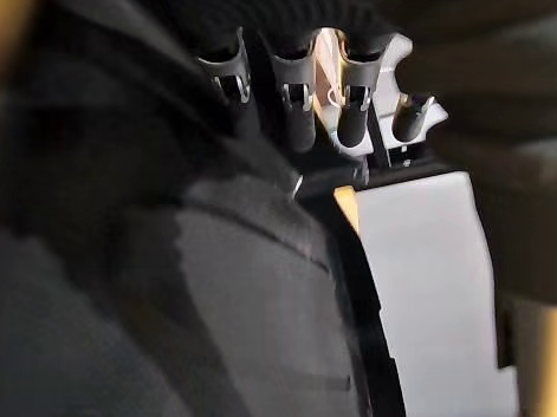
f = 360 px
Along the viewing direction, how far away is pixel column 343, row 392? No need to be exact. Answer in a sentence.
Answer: The picture puts pixel column 343, row 392 at a depth of 18 centimeters.
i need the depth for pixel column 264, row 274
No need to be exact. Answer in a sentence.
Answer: From the viewpoint of this photo, pixel column 264, row 274 is 14 centimeters away.
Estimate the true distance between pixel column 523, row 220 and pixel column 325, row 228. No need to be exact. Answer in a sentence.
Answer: The Euclidean distance from pixel column 523, row 220 to pixel column 325, row 228 measures 13 centimeters.
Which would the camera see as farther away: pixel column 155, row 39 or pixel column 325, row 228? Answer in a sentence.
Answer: Seen from the camera, of pixel column 155, row 39 and pixel column 325, row 228 the further one is pixel column 325, row 228.
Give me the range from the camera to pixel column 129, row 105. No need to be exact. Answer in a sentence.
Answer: The z-distance from the camera to pixel column 129, row 105 is 10 centimeters.
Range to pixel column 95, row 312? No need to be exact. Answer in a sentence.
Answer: The estimated depth of pixel column 95, row 312 from the camera is 9 centimeters.
